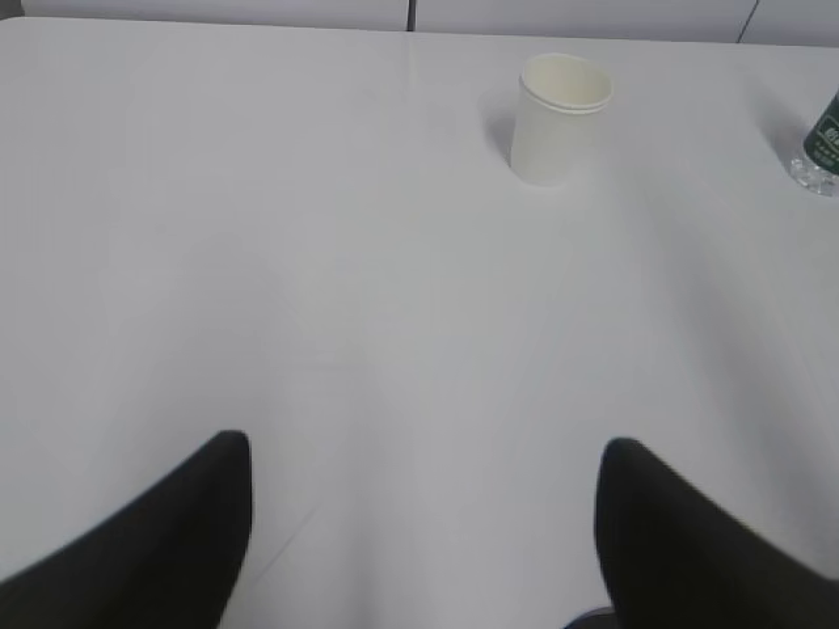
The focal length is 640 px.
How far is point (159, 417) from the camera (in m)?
0.37
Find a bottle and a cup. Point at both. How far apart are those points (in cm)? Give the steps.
Bottle: at (814, 167), depth ≈ 55.4 cm
Cup: at (564, 88), depth ≈ 52.8 cm
Offset across the image ≈ 22.6 cm
Depth offset = 55.4 − 52.8 = 2.6 cm
Total distance = √(offset across the image² + depth offset²) = √(22.6² + 2.6²) = 22.7 cm
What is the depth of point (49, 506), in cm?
32.9
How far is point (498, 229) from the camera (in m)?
0.50
